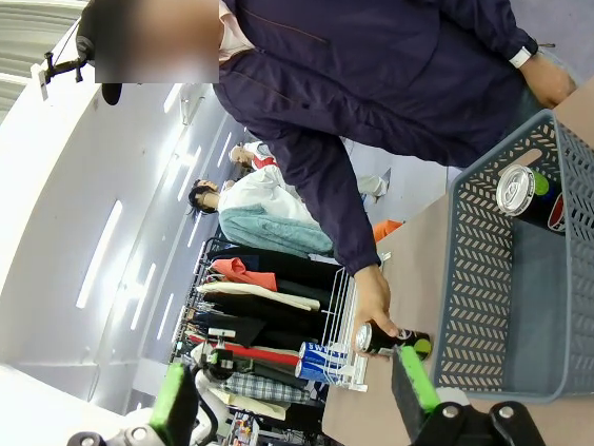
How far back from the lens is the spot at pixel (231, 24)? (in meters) 0.622
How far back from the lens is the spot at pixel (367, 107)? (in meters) 0.672
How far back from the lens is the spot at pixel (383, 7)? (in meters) 0.549
